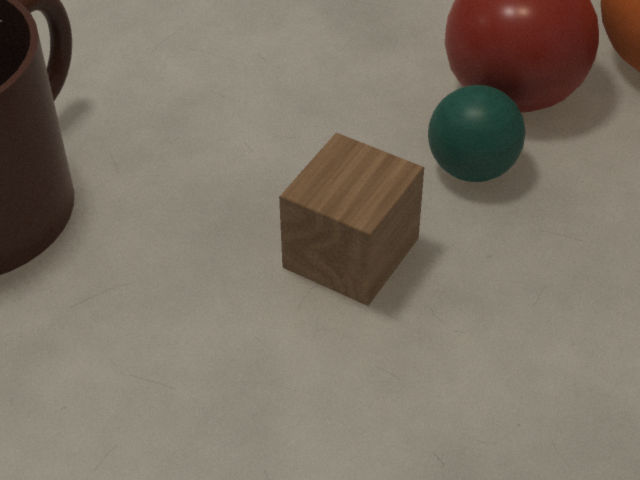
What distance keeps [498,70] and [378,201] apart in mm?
103

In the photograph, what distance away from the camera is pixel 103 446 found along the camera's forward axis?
428 mm

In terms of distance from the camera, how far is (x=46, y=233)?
1.611 ft

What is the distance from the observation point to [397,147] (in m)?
0.54

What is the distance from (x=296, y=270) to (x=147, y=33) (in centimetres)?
18.5

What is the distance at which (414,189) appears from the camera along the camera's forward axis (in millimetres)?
467

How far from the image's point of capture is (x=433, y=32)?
59.8 centimetres

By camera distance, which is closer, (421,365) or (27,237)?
(421,365)

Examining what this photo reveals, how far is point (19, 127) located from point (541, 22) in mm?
227

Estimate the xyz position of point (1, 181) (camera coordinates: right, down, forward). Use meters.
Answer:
(-0.125, -0.023, 0.454)

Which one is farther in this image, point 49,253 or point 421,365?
point 49,253

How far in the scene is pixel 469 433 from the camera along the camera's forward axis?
0.43m

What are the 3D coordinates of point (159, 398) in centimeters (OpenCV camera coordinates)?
(-6.1, 6.1, 44.2)

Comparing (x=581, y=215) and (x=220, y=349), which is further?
(x=581, y=215)

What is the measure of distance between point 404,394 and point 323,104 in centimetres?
17.4

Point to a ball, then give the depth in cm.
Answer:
(476, 133), 49.1 cm

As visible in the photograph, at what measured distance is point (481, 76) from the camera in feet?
1.71

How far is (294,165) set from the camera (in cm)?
53.0
